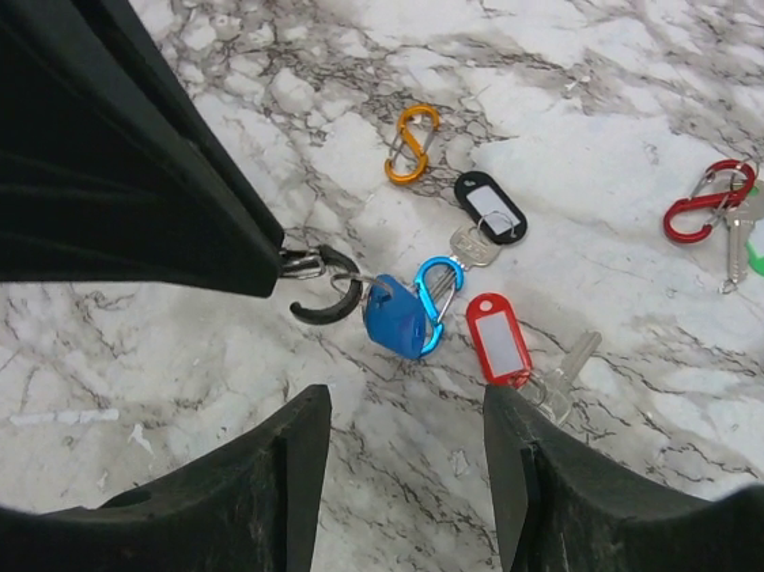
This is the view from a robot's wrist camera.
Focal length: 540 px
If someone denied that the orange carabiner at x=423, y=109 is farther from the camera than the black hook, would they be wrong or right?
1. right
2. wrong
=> 2
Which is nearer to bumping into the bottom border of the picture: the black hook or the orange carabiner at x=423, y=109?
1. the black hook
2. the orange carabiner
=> 1
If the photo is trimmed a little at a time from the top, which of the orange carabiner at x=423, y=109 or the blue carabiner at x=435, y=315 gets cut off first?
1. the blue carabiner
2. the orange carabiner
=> 2
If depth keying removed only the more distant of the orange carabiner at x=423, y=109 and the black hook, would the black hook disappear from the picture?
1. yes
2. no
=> 2
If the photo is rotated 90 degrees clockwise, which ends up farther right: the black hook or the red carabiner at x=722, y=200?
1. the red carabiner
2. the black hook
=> 1
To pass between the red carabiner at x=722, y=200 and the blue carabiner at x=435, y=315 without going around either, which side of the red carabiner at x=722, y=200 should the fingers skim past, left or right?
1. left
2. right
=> 1
